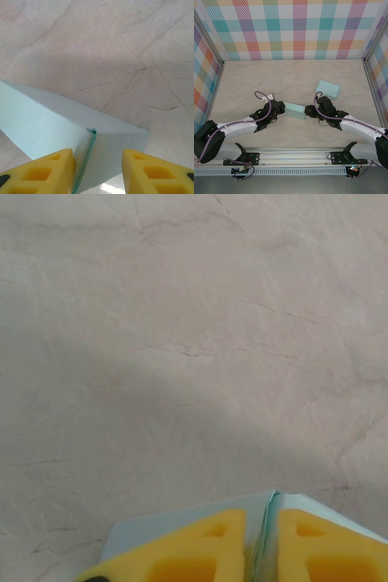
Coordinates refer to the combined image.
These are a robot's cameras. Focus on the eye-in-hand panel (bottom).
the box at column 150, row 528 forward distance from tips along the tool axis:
1.7 in
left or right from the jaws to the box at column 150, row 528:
left
